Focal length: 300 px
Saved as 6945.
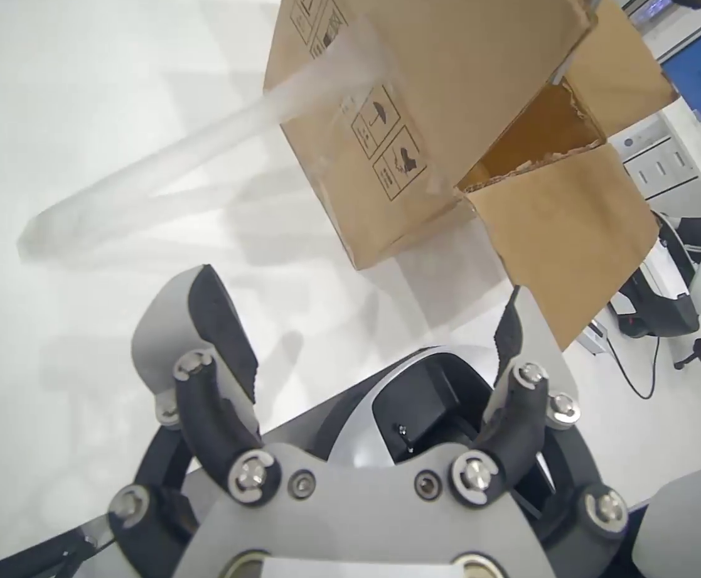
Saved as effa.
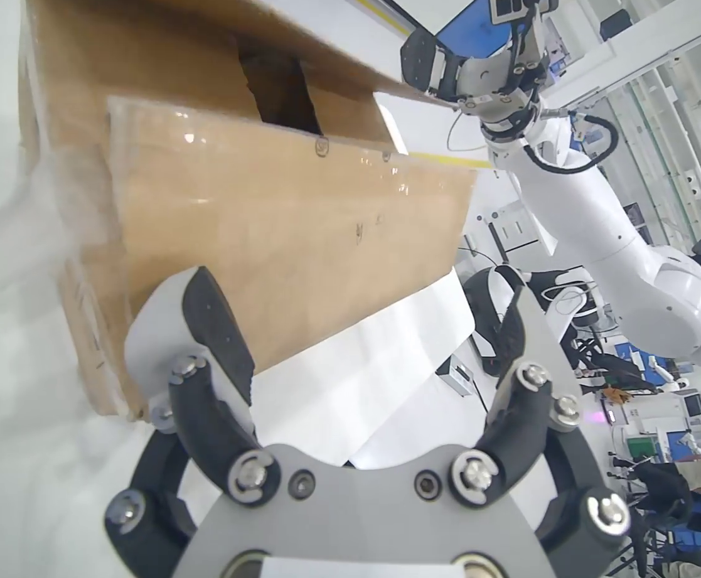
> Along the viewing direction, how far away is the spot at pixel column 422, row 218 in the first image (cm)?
21.6
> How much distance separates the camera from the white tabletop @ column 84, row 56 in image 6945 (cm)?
26.8
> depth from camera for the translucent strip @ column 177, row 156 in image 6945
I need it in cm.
28.2
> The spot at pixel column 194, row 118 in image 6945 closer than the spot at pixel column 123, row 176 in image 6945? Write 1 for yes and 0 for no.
0
